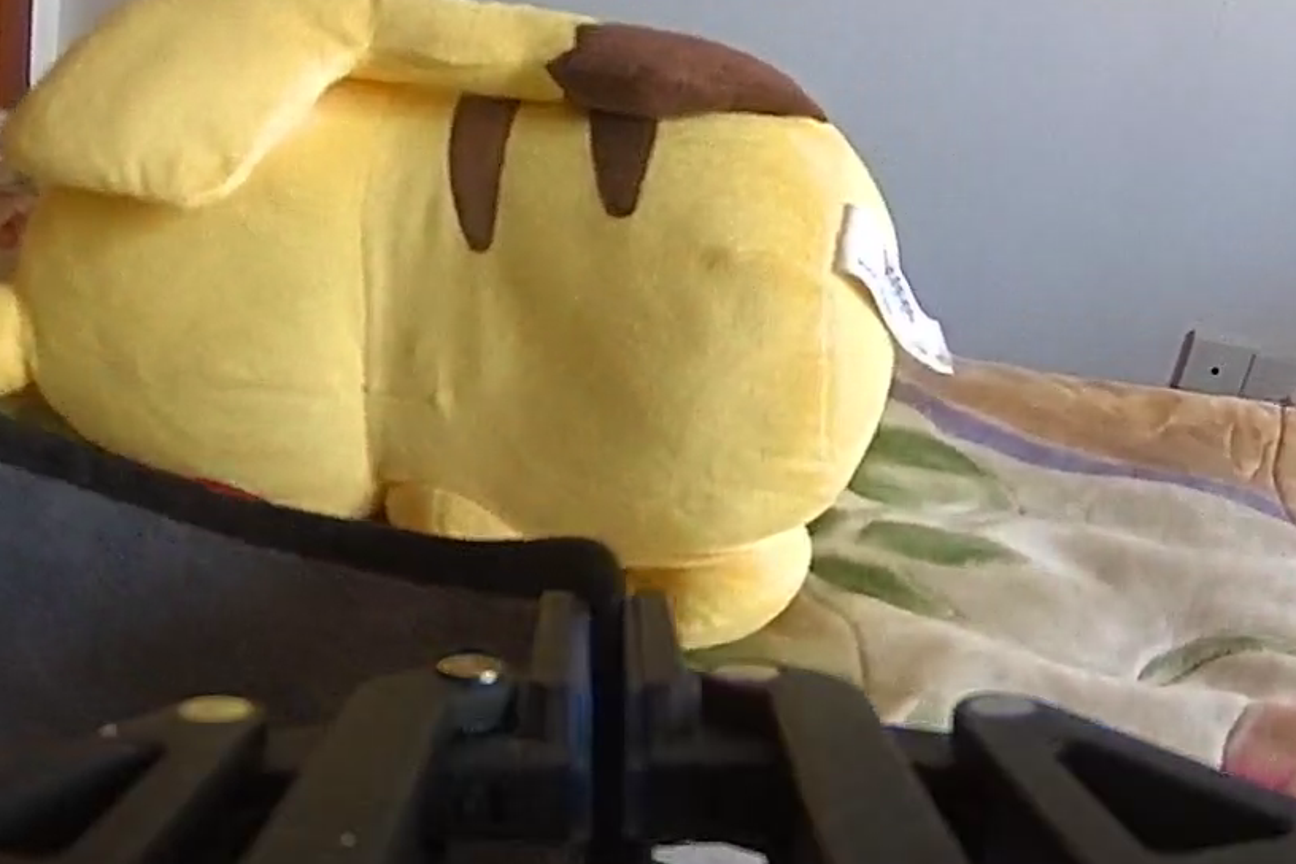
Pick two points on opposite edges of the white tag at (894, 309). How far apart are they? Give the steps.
Physical size ≈ 6.4 cm
Opposite edges: (848, 209), (920, 364)
Size in the image = √((920 - 848)² + (364 - 209)²) = 171 px
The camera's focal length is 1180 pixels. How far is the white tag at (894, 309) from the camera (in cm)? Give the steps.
Depth = focal length × physical size / size in the image = 1180 × 6.4 / 171 = 44.2 cm
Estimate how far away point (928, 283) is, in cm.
139.5
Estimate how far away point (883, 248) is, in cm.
42.2
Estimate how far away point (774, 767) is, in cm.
8.8
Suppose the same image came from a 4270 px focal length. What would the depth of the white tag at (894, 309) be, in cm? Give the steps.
Depth = focal length × physical size / size in the image = 4270 × 6.4 / 171 = 159.8 cm
